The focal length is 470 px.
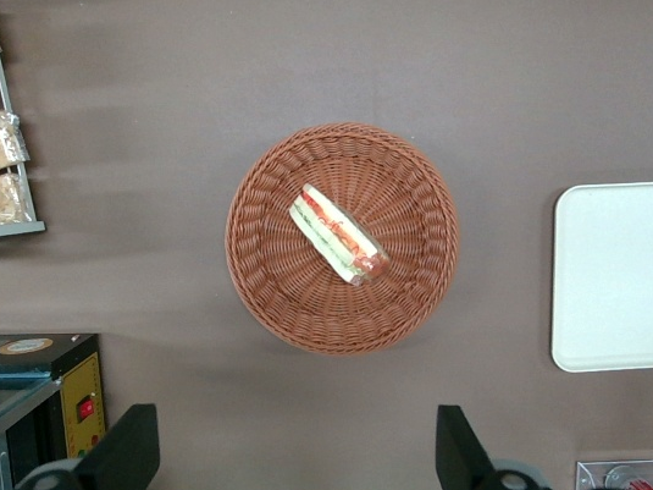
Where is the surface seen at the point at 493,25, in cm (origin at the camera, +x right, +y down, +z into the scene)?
(21.2, -27.9, 60.3)

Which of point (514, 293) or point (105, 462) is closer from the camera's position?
point (105, 462)

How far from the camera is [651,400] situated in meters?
0.663

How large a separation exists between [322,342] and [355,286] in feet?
0.287

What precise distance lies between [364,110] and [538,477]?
1.860 feet

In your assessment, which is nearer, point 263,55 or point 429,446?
point 263,55

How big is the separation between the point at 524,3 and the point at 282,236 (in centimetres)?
42.6

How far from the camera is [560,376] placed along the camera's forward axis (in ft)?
2.165

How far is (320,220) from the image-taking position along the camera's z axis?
563 mm

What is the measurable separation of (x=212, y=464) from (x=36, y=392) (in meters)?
0.262

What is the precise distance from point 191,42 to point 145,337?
0.393 metres

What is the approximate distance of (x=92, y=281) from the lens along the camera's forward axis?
64.1cm

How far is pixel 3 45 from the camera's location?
601 millimetres

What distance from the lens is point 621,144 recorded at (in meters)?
0.620

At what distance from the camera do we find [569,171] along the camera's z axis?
62.3 cm

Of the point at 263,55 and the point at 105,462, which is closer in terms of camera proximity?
the point at 105,462

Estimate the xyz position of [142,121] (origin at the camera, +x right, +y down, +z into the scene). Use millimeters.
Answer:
(-236, -157, 615)

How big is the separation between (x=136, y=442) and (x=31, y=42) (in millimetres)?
647

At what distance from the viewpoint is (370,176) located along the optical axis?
0.608 metres

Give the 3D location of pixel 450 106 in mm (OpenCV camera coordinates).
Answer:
(162, -178, 615)

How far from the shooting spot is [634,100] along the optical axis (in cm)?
61.4

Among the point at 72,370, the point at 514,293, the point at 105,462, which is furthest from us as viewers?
the point at 514,293

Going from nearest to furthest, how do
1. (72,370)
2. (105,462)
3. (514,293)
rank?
1. (105,462)
2. (72,370)
3. (514,293)
